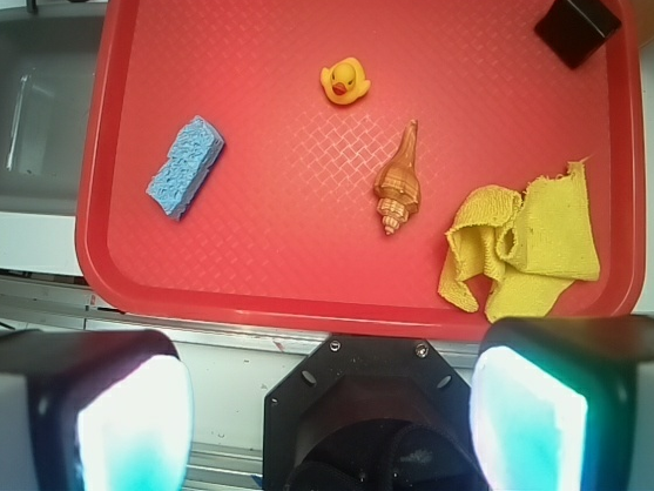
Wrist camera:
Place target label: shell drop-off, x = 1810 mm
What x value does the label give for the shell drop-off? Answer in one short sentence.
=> The label gives an x value of 1810 mm.
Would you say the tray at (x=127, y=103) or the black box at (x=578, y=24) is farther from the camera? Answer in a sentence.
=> It would be the tray.
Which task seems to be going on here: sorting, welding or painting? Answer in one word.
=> Sorting
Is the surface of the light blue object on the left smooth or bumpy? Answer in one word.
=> Bumpy
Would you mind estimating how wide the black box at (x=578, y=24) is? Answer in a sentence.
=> That'd be about 4.7 cm.
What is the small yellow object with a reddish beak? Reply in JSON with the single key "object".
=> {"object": "rubber duck"}
